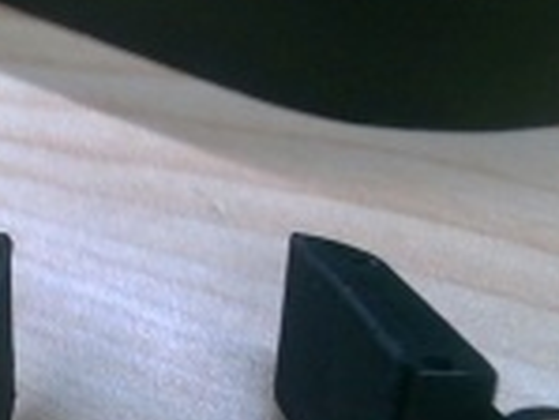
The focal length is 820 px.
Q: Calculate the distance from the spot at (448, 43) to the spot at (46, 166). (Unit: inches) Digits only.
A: 2.5
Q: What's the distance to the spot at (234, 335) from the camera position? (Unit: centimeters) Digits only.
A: 11.7
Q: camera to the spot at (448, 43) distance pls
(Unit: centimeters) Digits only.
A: 12.5
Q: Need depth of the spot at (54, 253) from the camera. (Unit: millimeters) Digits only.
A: 122
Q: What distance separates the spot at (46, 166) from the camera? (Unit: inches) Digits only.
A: 5.2
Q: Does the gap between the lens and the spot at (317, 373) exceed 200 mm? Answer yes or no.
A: no
